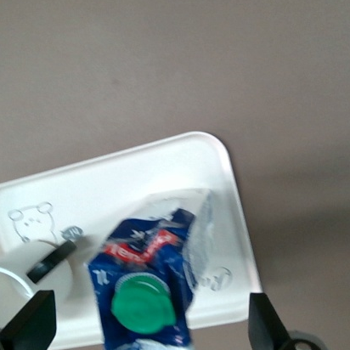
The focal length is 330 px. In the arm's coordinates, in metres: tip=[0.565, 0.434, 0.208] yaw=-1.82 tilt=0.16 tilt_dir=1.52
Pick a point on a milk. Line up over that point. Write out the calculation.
Milk: pixel (150, 307)
Spot straight below the gripper: (160, 289)
Gap right in the image ≈ -0.006 m
Gap up in the image ≈ -0.011 m
Image right, in the arm's axes = (cos(yaw), sin(yaw)) = (cos(-1.82), sin(-1.82)) = (-0.247, -0.969)
Image up, in the arm's axes = (-sin(yaw), cos(yaw)) = (0.969, -0.247)
Move = gap right * image right + gap up * image up = -0.006 * (-0.247, -0.969) + (-0.011) * (0.969, -0.247) = (-0.009, 0.009) m
New position = tip + move = (0.565, 0.434) + (-0.009, 0.009) = (0.556, 0.443) m
Length of the move = sqrt((-0.009)^2 + 0.009^2) = 0.013 m
Lined up before the move (within 0.02 m)? 0.013 < 0.02, so yes
